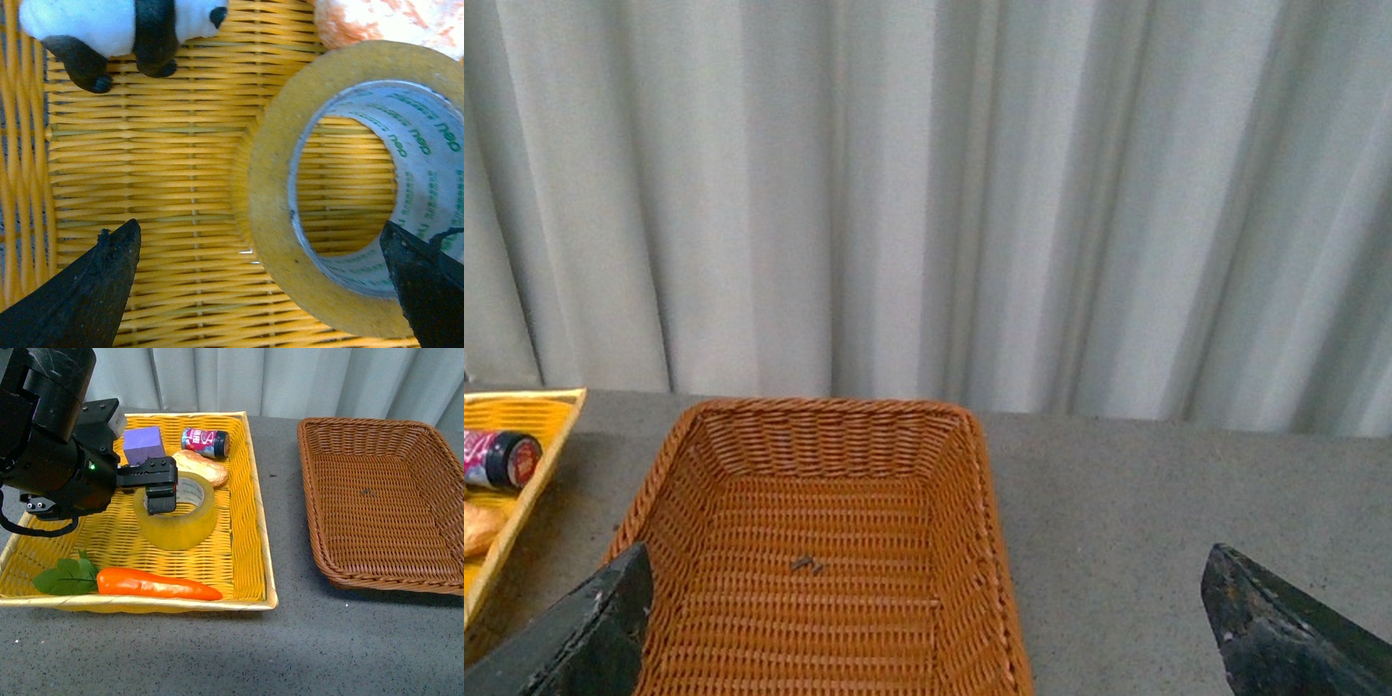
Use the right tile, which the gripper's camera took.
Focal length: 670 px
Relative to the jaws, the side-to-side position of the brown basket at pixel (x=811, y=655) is 0.038 m left.
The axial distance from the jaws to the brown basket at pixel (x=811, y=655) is 0.201 m.
